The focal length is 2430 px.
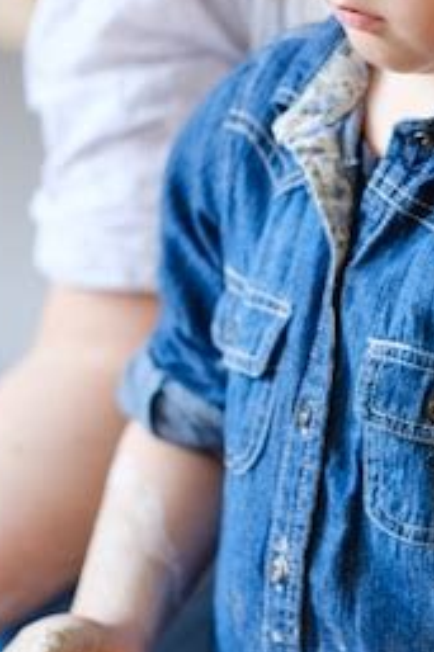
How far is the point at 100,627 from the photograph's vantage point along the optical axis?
1.20 m

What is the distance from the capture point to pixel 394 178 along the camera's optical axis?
1.10 m

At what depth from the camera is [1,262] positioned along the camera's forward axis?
8.39 ft

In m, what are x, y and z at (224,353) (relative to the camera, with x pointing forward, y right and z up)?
(1.20, 0.00, -0.01)

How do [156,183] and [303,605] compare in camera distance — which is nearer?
[303,605]

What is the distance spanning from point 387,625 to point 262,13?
19.0 inches

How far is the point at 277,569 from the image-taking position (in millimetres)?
1161

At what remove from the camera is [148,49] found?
4.90ft

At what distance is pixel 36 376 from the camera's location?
1.53 meters

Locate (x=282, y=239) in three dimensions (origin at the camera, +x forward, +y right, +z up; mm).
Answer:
(1158, 31, 41)

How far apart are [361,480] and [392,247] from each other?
0.35 feet

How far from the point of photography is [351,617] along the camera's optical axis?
1.13 meters

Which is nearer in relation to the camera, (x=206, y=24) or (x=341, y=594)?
(x=341, y=594)

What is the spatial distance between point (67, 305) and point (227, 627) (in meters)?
0.37

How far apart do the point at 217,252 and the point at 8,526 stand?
0.30 m

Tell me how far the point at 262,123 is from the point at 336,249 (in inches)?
4.0

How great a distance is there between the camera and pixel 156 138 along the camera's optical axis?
150cm

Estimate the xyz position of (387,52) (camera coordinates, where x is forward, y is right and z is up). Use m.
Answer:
(1.04, 0.07, 0.12)

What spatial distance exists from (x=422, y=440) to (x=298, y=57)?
0.74ft

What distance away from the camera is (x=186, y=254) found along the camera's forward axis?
1.27 meters

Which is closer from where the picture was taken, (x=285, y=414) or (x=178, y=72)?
(x=285, y=414)
